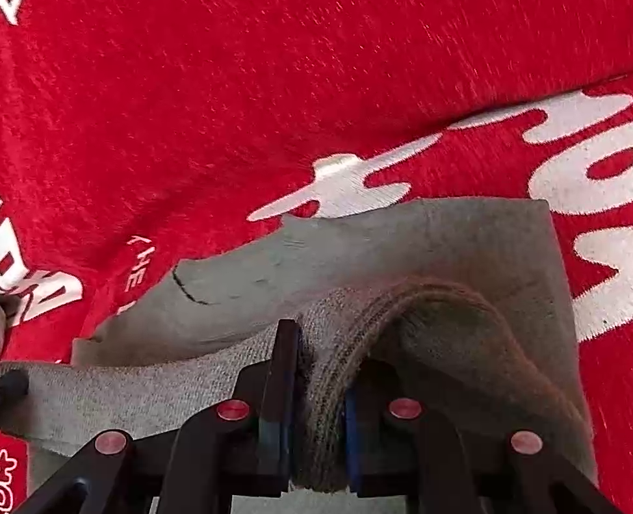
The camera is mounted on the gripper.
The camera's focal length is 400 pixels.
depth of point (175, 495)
55 millimetres or so.

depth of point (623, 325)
152 millimetres or so.

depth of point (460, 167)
268 millimetres or so.

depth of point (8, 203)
420 millimetres or so.

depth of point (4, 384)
195 millimetres or so.

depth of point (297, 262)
281 millimetres or so.

